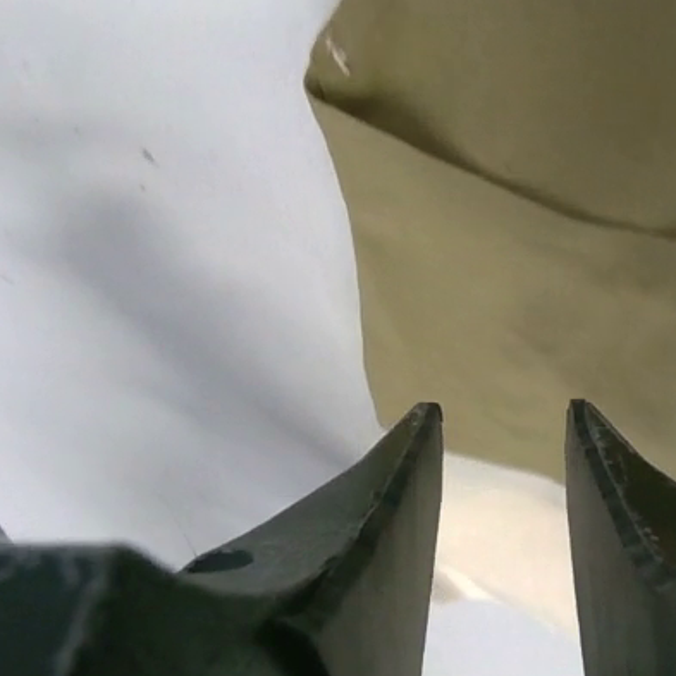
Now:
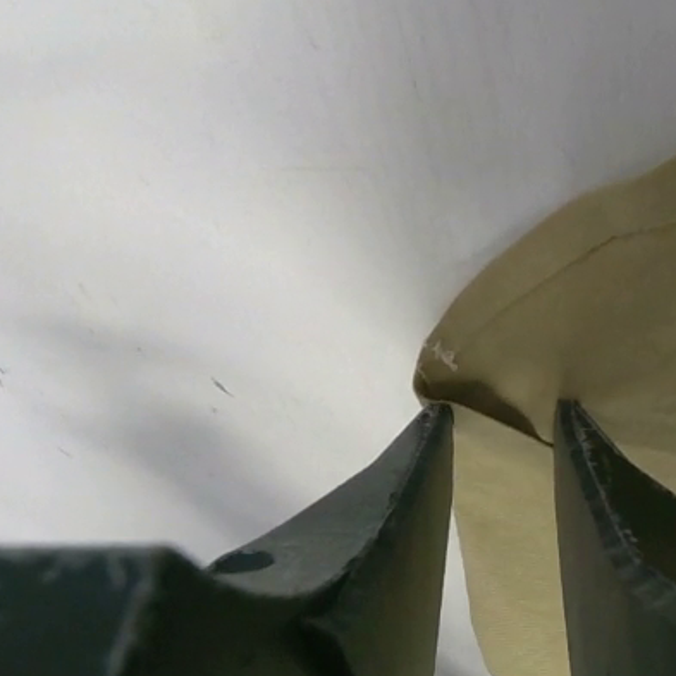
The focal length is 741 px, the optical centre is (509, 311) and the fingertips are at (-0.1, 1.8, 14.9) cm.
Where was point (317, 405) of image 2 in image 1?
[232, 157]
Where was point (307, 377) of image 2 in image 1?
[223, 126]
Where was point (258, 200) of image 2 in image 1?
out of view
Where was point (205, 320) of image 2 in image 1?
[134, 80]
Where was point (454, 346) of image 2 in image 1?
[347, 44]
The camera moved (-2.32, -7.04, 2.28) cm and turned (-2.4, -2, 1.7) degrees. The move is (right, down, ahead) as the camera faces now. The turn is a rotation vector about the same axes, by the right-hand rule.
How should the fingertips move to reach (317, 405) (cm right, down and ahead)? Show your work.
In image 1: (232, 157)
Lens distortion: small
With the camera's turn undone = (232, 157) rotated by (2.4, 2, -1.7) degrees = (254, 134)
Parallax in y = 134 − 405 = -271 px
Pixels from centre = 134 − 311 = -177 px
Depth = (focal length × move down − pixels from centre × move ahead) ÷ parallax = (741 × (-7.04) − (-177) × 2.28) ÷ (-271) = (-5216.64 − (-403.56)) ÷ (-271) = -4813.08 ÷ (-271) = 17.8 cm
Right of the camera = (x − centre x) × depth ÷ focal length = (317 − 509) × 17.8 ÷ 741 = -4.6 cm
Down from the camera = (y − centre y) × depth ÷ focal length = (405 − 311) × 17.8 ÷ 741 = 2.3 cm
From the fingertips = (right, down, depth) − fingertips = (-4.6, 2.3, 17.8) − (-0.1, 1.8, 14.9) = (-4.5, 0.5, 2.9) cm
Between the fingers? no
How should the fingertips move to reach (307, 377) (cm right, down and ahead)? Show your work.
In image 1: (223, 126)
Lens distortion: small
With the camera's turn undone = (223, 126) rotated by (2.4, 2, -1.7) degrees = (244, 104)
Parallax in y = 104 − 377 = -273 px
Pixels from centre = 104 − 311 = -207 px
Depth = (focal length × move down − pixels from centre × move ahead) ÷ parallax = (741 × (-7.04) − (-207) × 2.28) ÷ (-273) = (-5216.64 − (-471.96)) ÷ (-273) = -4744.68 ÷ (-273) = 17.4 cm
Right of the camera = (x − centre x) × depth ÷ focal length = (307 − 509) × 17.4 ÷ 741 = -4.7 cm
Down from the camera = (y − centre y) × depth ÷ focal length = (377 − 311) × 17.4 ÷ 741 = 1.5 cm
From the fingertips = (right, down, depth) − fingertips = (-4.7, 1.5, 17.4) − (-0.1, 1.8, 14.9) = (-4.6, -0.3, 2.5) cm
Between the fingers? no
